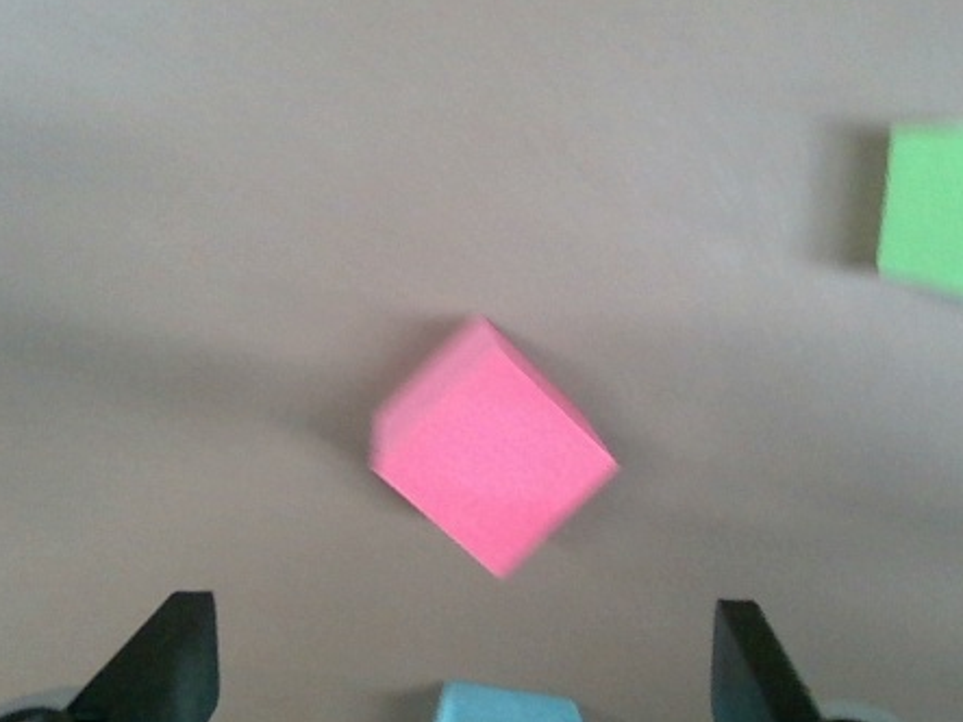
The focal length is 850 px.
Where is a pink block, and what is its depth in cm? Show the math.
Pixel: (481, 442)
Edges: (424, 513), (551, 386)
Apparent size = √((551 − 424)² + (513 − 386)²) = 180 px
True size ≈ 6.2 cm
Depth = focal length × true size / apparent size = 850 × 6.2 / 180 = 29.3 cm
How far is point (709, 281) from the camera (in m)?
0.35
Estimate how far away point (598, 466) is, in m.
0.30
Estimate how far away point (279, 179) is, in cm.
32.2
